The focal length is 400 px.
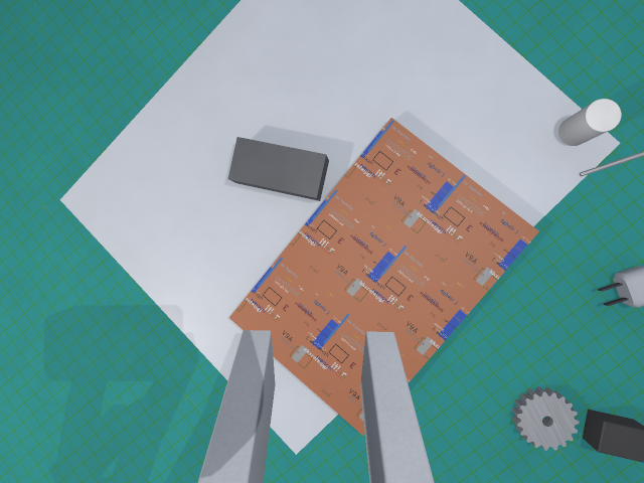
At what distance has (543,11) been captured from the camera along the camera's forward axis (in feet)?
1.128

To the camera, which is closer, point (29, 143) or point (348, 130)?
point (348, 130)

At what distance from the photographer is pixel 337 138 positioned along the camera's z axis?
0.364 m

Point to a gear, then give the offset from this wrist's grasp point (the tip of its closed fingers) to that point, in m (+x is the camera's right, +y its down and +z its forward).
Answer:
(548, 427), offset (0.189, 0.120, 0.216)

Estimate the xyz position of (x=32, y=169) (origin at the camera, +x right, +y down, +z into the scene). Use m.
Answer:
(-0.292, -0.073, 0.400)

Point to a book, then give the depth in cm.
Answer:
[382, 268], 34.3 cm

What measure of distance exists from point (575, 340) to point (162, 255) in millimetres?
379

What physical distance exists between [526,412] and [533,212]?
0.550 feet

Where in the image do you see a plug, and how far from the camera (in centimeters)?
[628, 287], 31.6 centimeters

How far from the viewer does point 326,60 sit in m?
0.365

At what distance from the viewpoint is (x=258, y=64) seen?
373mm

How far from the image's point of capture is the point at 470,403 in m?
0.348

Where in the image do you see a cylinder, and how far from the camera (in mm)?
(590,122), 297 mm

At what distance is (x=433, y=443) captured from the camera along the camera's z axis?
352 mm

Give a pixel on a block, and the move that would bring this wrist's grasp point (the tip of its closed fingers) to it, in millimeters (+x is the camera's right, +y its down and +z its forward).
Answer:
[279, 168], offset (-36, -97, 232)

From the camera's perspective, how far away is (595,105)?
0.974 feet

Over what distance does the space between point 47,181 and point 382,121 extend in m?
0.336

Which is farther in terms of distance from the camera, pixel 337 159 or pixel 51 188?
pixel 51 188

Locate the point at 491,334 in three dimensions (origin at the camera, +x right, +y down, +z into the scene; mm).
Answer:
(148, 81, 346)

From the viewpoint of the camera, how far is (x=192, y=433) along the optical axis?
0.378 meters

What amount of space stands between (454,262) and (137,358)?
1.019 ft

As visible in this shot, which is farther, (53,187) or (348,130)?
(53,187)
